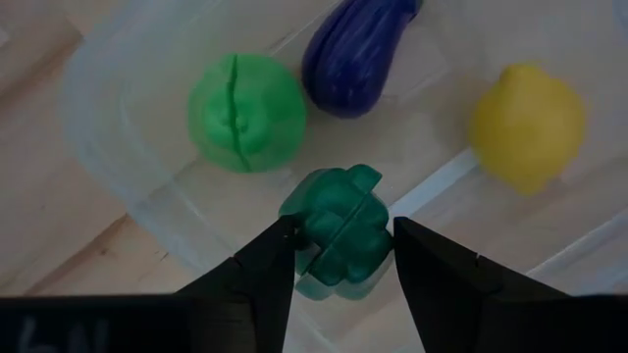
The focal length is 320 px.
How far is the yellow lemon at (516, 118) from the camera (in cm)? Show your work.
Physical size ≈ 4.4 cm
Endpoints: (486, 94), (569, 161)
Apparent size = √((569 - 486)² + (161 - 94)²) = 107 px
Depth = focal length × physical size / apparent size = 320 × 4.4 / 107 = 13.2 cm
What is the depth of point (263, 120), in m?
0.101
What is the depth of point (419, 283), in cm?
8.4
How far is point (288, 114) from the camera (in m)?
0.114
